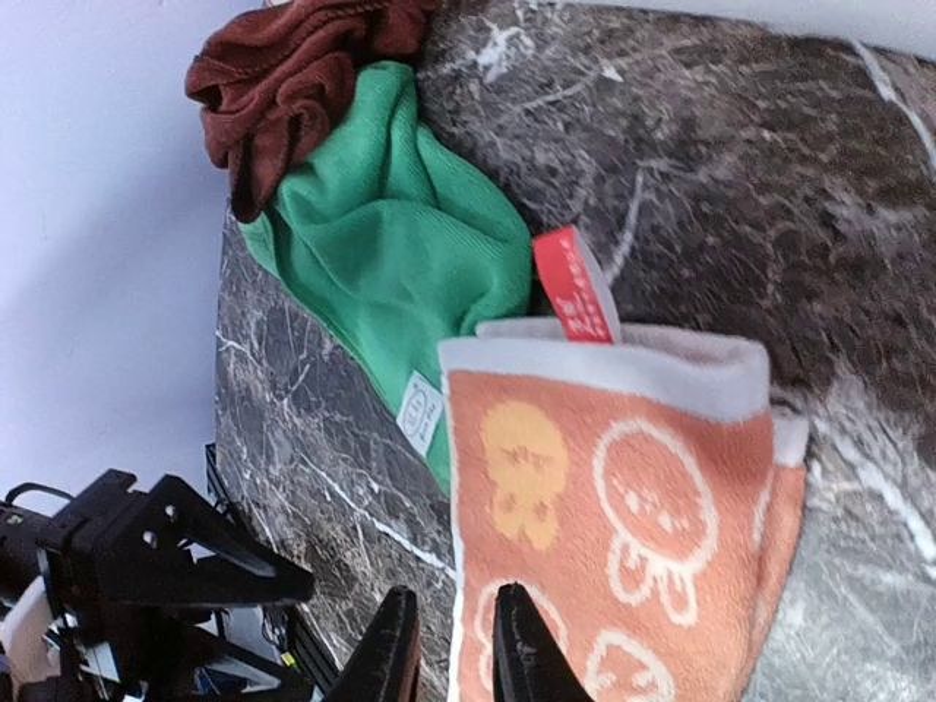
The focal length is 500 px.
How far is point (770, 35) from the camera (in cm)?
10.9
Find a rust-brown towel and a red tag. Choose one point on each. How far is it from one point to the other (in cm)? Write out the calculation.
Rust-brown towel: at (293, 73), depth ~ 21.6 cm
Red tag: at (575, 285), depth ~ 13.8 cm
Offset in the image plane ~ 16.7 cm
Depth offset = 21.6 - 13.8 = 7.8 cm
Total distance = sqrt(offset in the image plane**2 + depth offset**2) = sqrt(16.7**2 + 7.8**2) = 18.4 cm
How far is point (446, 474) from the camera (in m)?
0.231
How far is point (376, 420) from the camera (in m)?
0.282
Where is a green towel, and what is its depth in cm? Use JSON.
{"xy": [395, 249], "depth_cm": 22.1}
